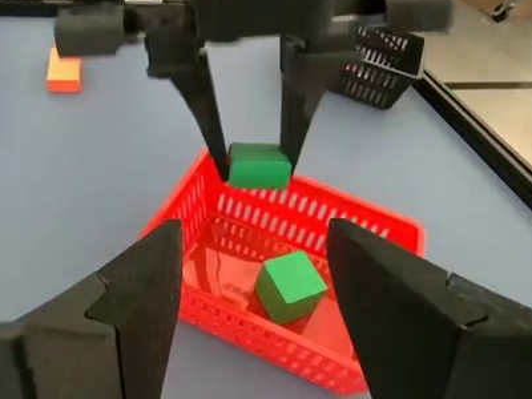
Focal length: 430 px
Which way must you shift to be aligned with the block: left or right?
right
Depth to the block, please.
232 millimeters
